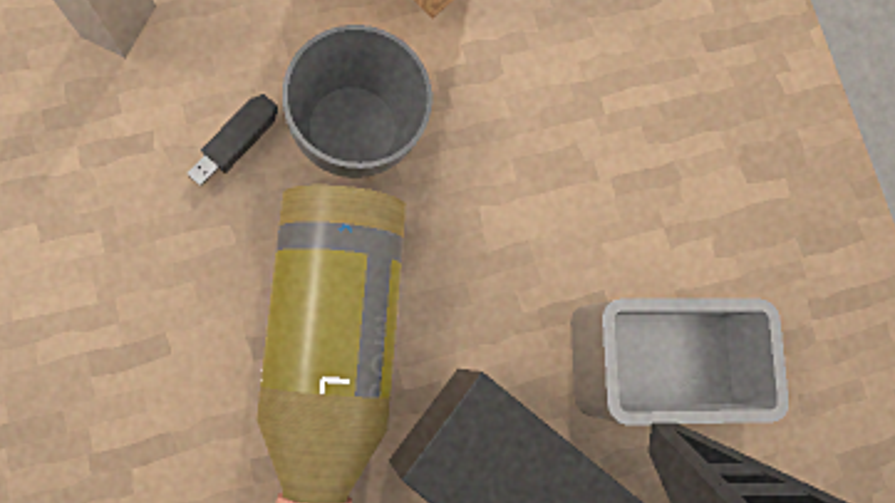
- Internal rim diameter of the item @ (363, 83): 58 mm
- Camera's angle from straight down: 13°
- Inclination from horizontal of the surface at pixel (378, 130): 0°
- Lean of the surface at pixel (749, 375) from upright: 0°
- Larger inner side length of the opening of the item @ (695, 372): 69 mm
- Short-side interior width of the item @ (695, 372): 41 mm
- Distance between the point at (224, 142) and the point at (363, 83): 72 mm
